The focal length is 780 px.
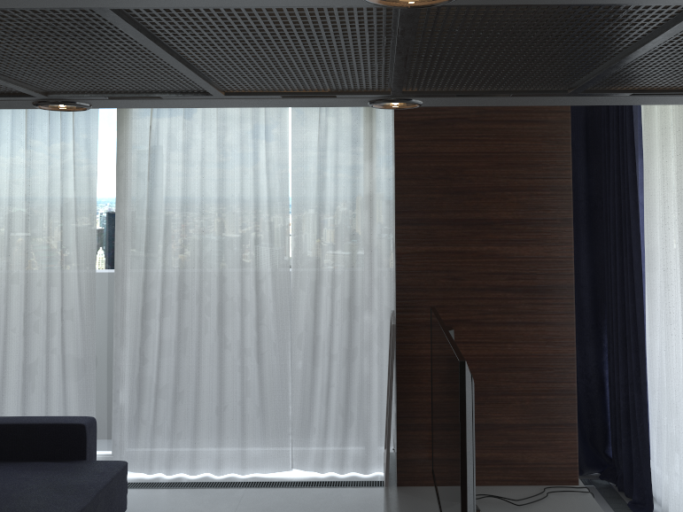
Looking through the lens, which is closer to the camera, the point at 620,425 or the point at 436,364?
the point at 436,364

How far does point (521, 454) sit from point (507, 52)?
3221 mm

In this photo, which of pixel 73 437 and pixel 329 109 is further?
pixel 329 109

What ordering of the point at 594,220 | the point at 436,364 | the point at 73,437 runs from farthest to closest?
the point at 594,220 → the point at 73,437 → the point at 436,364

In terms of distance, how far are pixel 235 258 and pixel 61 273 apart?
1.14 metres

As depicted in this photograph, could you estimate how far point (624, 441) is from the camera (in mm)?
4735

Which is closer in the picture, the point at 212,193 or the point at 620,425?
the point at 620,425

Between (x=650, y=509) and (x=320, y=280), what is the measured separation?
2352 mm

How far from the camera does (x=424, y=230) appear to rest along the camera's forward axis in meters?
3.48

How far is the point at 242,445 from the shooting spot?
17.3ft

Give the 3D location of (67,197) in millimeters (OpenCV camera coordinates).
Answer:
(-1821, -393, 5299)

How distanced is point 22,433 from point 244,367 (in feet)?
4.39

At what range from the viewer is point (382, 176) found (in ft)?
17.0

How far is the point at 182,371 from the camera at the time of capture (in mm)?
5267

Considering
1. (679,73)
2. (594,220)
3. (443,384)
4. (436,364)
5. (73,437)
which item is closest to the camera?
(679,73)

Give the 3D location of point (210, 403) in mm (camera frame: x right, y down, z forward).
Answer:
(-853, 953, 5322)

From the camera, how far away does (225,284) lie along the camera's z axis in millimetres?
5213

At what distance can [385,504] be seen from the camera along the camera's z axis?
3340mm

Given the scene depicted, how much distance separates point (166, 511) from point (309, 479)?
36.7 inches

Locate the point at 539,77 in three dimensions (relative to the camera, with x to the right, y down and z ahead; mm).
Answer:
(163, -146, 623)

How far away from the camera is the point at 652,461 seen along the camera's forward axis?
15.2 feet

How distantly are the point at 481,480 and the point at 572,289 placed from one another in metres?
0.92

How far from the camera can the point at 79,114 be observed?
17.3ft
